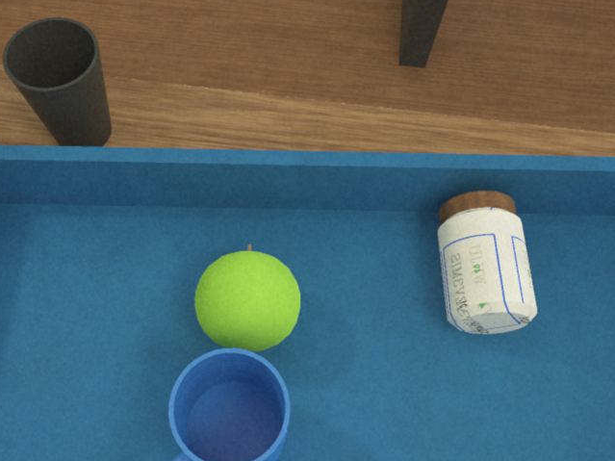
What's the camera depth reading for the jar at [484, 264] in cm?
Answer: 48.0 cm.
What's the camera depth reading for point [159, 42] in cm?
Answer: 167.0 cm.
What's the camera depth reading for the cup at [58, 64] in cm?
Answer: 54.7 cm.
